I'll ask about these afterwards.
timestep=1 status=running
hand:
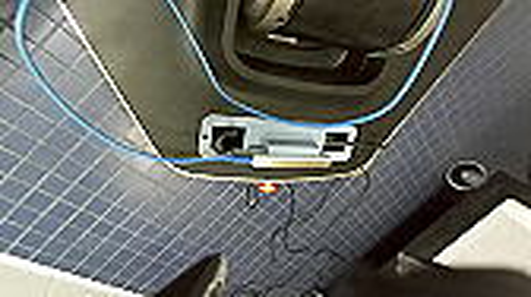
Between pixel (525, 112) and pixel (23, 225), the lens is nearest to pixel (23, 225).
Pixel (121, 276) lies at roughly 81.2 centimetres from the camera.
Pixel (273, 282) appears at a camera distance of 110.9 centimetres.
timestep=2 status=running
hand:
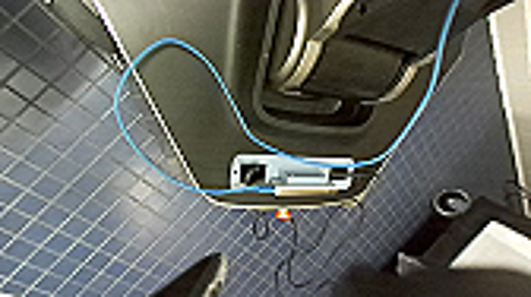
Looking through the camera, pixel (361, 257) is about 118.1 centimetres away.
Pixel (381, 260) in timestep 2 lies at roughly 124.8 centimetres from the camera.
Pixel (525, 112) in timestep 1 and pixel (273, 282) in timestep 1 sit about 124.5 centimetres from each other.
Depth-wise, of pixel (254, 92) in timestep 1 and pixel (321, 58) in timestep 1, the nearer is pixel (254, 92) in timestep 1.
